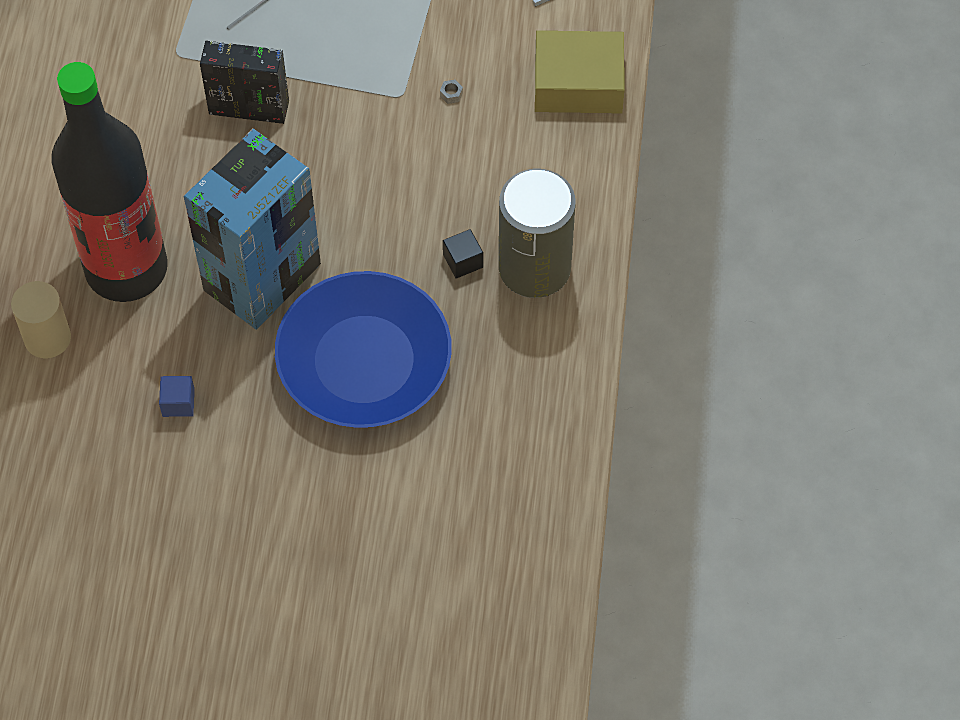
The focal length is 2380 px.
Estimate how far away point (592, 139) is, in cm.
223.2
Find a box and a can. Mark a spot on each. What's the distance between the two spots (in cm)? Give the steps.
Box: at (579, 71), depth: about 221.9 cm
Can: at (536, 232), depth: about 204.7 cm
Gap in the image plane: about 16.5 cm
Depth gap = 221.9 - 204.7 = 17.2 cm
Total distance = sqrt(gap in the image plane^2 + depth gap^2) = sqrt(16.5^2 + 17.2^2) = 23.8 cm
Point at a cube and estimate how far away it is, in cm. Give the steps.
Position in the image: (176, 396)
Edges: (177, 376), (177, 416)
Span in the image = 416 - 376 = 40 px
Actual span: about 3.5 cm
Depth = focal length * actual span / span in the image = 2380 * 3.5 / 40 = 208.2 cm
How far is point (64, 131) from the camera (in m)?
1.968
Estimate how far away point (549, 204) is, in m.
2.056
